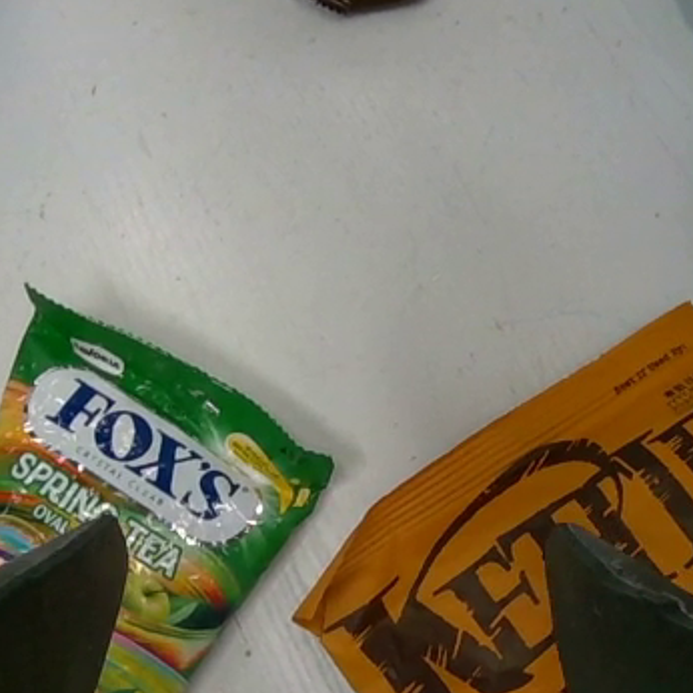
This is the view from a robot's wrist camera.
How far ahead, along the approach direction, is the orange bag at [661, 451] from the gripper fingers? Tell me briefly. Approx. 74 millimetres.
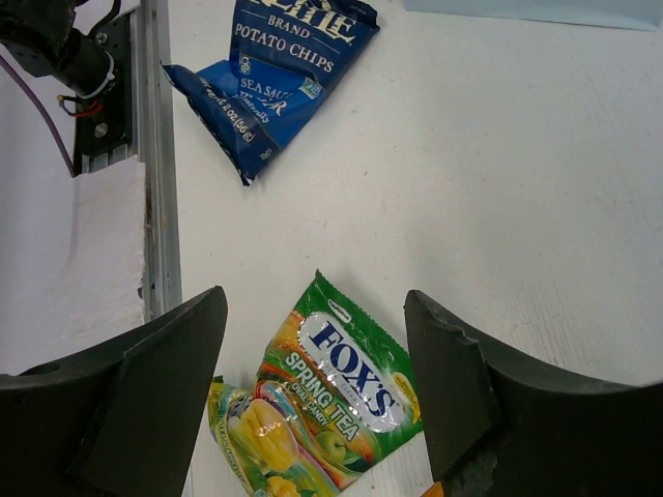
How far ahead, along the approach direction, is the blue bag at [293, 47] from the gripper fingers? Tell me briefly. Approx. 298 millimetres.
